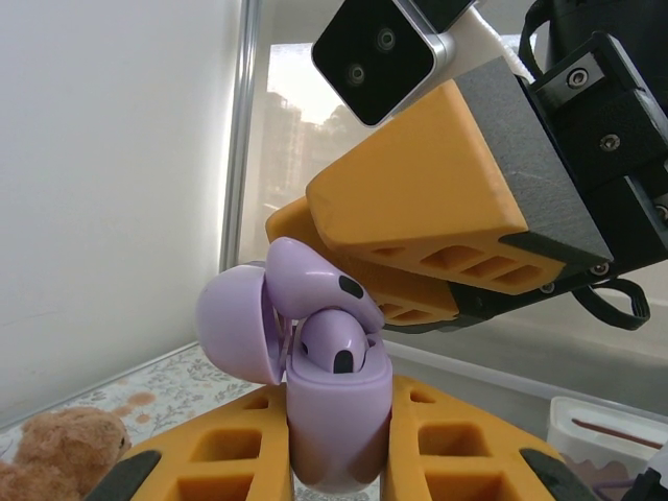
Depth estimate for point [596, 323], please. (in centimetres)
70.8 centimetres.

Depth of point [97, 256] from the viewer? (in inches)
27.2 inches.

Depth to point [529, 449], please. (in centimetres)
6.8 centimetres.

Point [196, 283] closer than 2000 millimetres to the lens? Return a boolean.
True

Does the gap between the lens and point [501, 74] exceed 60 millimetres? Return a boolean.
True

